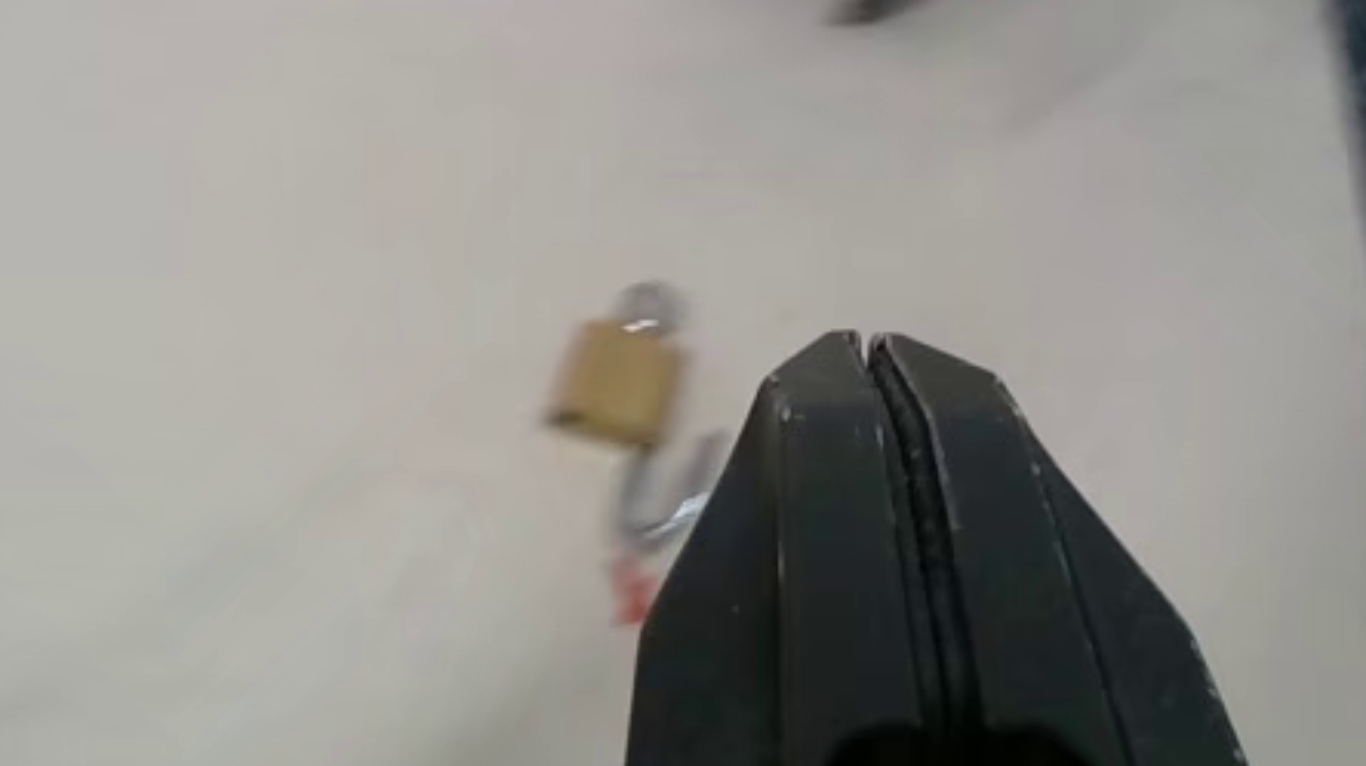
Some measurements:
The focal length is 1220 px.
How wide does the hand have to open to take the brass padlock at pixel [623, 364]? 0.9 inches.
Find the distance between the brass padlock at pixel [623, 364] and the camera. 9.8 inches.
